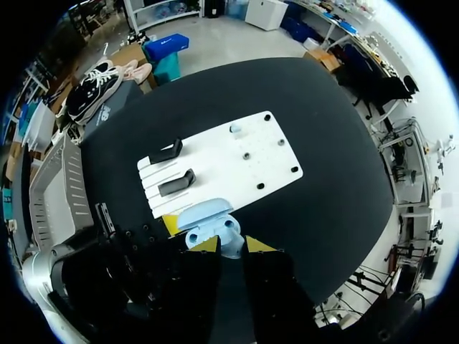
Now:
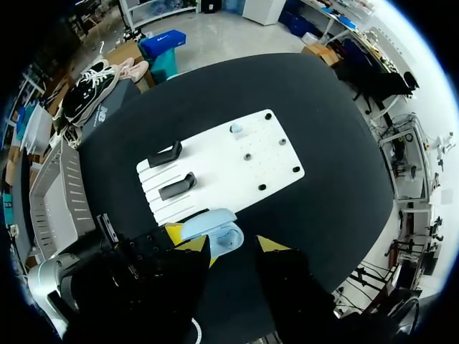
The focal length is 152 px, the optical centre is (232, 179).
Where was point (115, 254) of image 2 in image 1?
[110, 243]
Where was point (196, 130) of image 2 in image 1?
[196, 130]
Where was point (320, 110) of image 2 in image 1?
[319, 113]
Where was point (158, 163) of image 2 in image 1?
[158, 160]
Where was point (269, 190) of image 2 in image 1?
[267, 189]
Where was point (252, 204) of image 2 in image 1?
[250, 203]
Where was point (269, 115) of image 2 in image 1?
[268, 116]
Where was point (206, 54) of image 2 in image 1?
[208, 58]
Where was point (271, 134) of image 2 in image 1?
[270, 135]
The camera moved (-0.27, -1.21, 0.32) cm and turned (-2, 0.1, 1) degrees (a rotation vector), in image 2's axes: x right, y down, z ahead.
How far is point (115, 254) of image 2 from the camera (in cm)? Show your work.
Same point in image 1: (110, 243)
Lens distortion: too large to triangulate
Depth by eye ~ 9.4 cm
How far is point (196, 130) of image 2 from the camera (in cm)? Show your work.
Same point in image 1: (196, 130)
Lens distortion: small
Corrected for the turn = (196, 130) rotated by (2, -0.1, -1) degrees = (194, 125)
Shift in y = 125 - 130 = -5 px, too small to triangulate
Depth by eye ~ 27.8 cm
